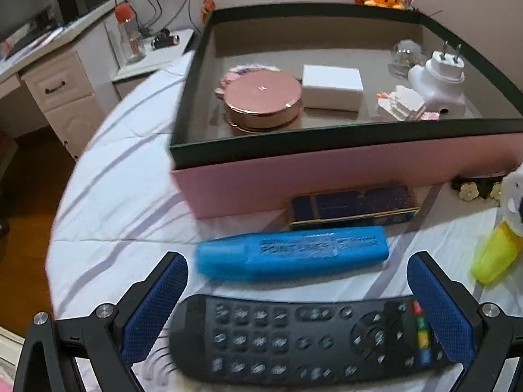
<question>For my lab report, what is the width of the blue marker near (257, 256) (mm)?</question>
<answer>23 mm</answer>
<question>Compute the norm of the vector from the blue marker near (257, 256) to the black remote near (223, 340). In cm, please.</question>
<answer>4.3 cm</answer>
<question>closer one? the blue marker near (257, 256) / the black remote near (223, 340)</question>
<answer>the black remote</answer>
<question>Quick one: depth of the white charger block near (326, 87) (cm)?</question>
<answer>19.4 cm</answer>
